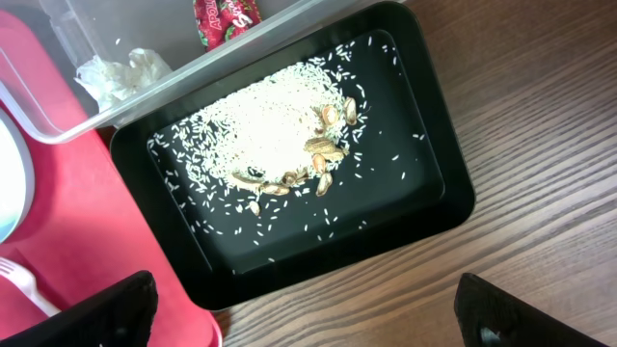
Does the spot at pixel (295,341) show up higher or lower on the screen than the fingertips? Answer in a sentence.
In the picture, the spot at pixel (295,341) appears lower than the fingertips.
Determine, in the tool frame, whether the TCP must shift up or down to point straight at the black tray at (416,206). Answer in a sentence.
For pointing at the black tray at (416,206), the required vertical shift in the gripper's own frame is down.
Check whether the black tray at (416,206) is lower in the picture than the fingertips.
No.
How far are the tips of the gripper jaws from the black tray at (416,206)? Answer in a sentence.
That's about 22.7 centimetres.
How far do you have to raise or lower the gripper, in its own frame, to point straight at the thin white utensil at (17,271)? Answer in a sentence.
For the arm to point straight at the thin white utensil at (17,271), its up/down shift in the tool frame is 16.8 centimetres down.
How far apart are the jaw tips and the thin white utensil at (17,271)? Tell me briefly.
About 40.5 centimetres from the thin white utensil at (17,271).
